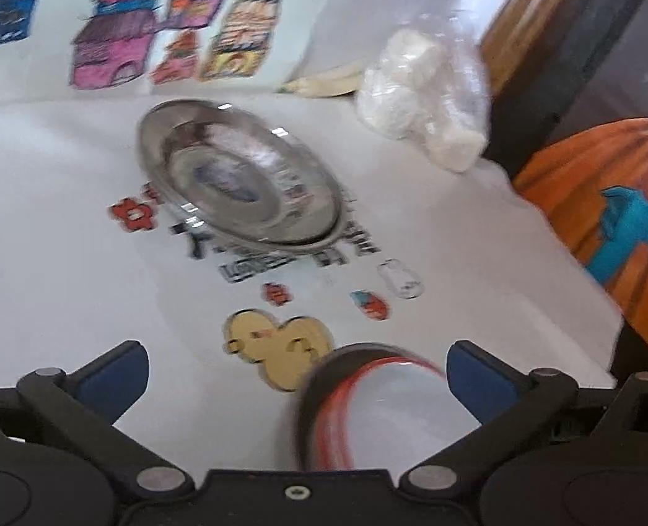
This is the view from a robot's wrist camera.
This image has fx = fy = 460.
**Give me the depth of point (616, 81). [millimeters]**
approximately 743 millimeters

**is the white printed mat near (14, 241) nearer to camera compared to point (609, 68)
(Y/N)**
Y

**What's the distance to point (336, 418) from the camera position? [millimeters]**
approximately 184 millimeters

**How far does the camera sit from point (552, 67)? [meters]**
approximately 0.813 meters

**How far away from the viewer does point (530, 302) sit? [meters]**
approximately 0.478 meters

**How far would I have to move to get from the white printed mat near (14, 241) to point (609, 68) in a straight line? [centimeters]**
approximately 98.7 centimeters

